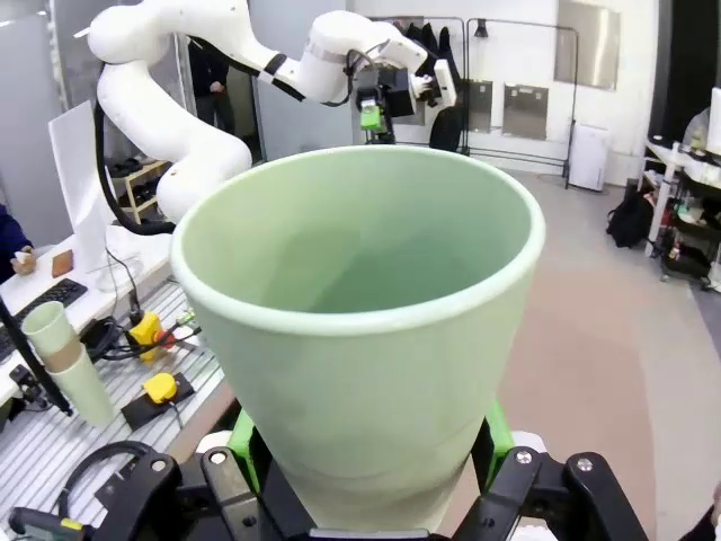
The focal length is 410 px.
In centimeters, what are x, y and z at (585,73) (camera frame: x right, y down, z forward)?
(203.1, -191.0, 298.8)

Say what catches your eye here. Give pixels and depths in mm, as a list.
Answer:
- mint cup (361, 338): 59 mm

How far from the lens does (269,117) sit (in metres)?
4.037

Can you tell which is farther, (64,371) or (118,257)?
(118,257)

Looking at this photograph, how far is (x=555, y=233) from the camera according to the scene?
2.676m

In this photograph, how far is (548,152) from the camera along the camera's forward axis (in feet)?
11.639

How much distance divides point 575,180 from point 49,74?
14.363ft

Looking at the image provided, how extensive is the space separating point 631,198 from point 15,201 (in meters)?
4.231

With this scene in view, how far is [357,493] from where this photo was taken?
9.7 centimetres

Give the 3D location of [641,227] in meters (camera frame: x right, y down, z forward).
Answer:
(1.934, -0.392, 2.352)

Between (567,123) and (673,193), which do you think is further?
(567,123)

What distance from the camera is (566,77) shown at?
3081mm

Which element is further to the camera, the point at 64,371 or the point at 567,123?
the point at 567,123

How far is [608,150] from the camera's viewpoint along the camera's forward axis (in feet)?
10.750

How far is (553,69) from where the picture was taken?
3.088m

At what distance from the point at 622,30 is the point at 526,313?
3704mm

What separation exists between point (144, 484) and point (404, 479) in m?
0.066

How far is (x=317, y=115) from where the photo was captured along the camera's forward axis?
3874 millimetres
